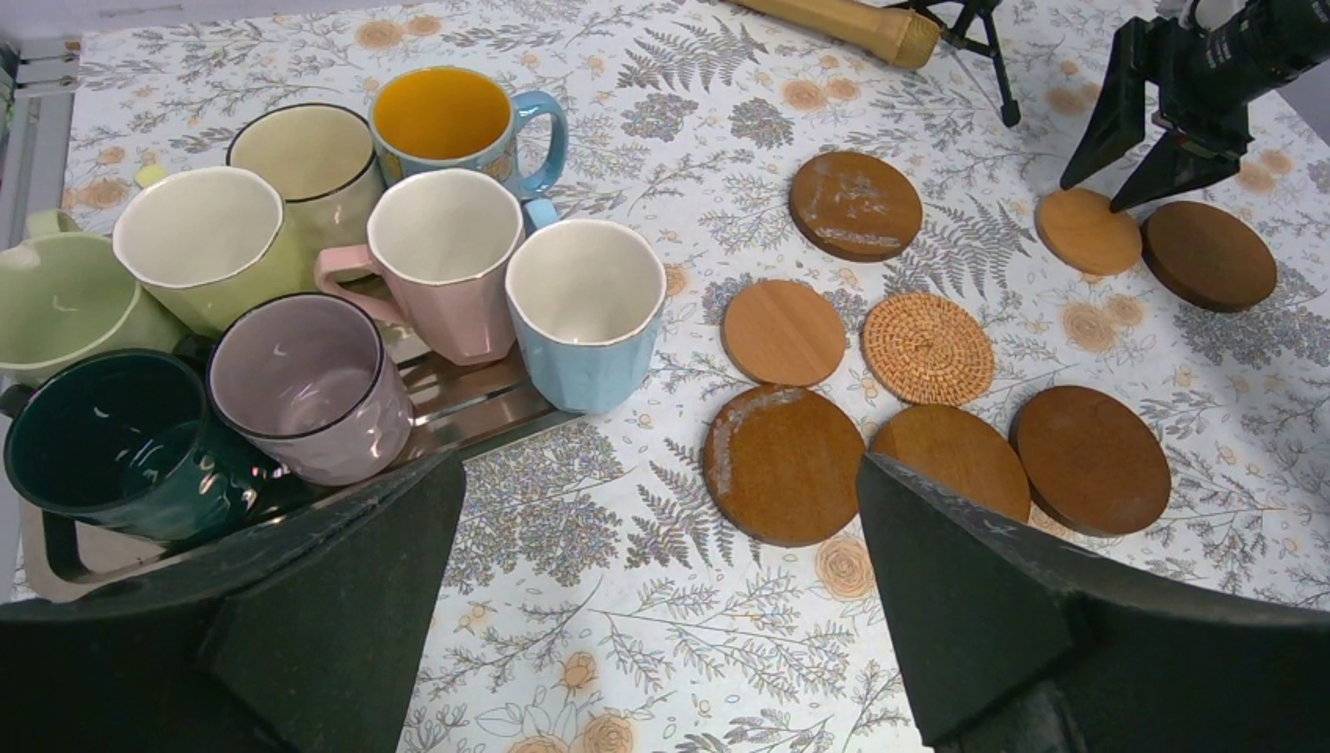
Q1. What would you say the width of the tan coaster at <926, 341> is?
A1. 9.9 centimeters

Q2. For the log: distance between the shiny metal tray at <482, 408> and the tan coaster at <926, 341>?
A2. 32.1 centimeters

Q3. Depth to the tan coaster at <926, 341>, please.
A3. 49.8 centimeters

